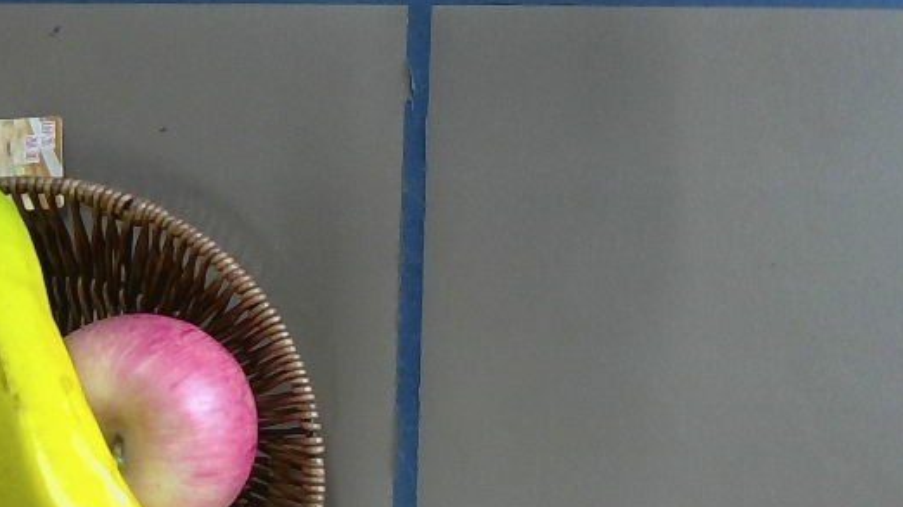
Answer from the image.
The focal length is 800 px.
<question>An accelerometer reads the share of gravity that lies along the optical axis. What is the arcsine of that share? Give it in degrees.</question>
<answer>Approx. 85 degrees.</answer>
